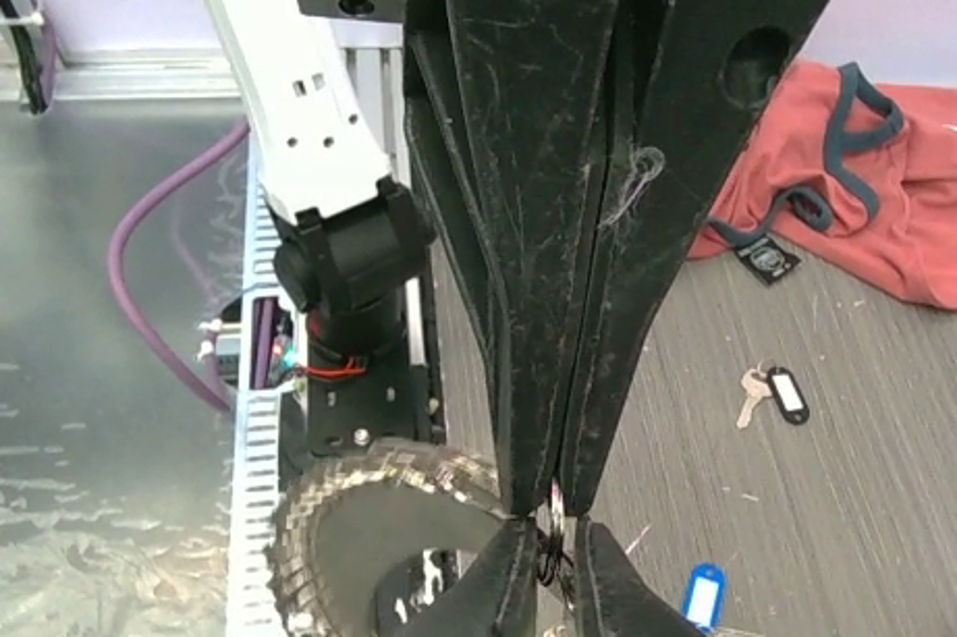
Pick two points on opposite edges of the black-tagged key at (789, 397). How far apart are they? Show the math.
Real size ≈ 4.8 cm
Edges: (773, 366), (802, 423)
Apparent size = √((802 − 773)² + (423 − 366)²) = 64 px
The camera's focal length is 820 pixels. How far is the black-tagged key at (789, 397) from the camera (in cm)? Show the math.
Depth = focal length × real size / apparent size = 820 × 4.8 / 64 = 61.5 cm
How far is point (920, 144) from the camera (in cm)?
69.2
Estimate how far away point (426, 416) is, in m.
0.554
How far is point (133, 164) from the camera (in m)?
0.638
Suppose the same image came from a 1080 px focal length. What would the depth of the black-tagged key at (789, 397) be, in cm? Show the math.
Depth = focal length × real size / apparent size = 1080 × 4.8 / 64 = 81.0 cm
